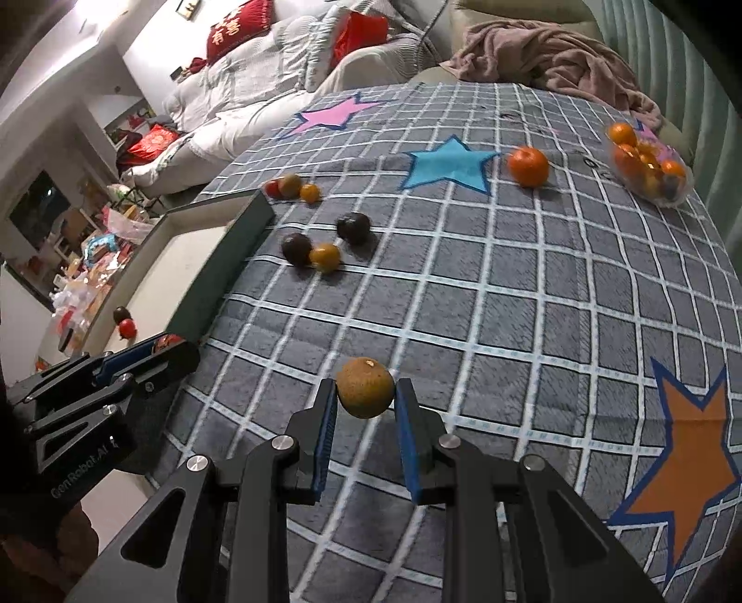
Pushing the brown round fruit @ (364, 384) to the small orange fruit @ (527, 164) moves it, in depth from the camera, farther
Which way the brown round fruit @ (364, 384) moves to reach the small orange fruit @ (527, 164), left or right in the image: right.
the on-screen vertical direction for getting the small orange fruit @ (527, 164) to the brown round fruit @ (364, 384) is down
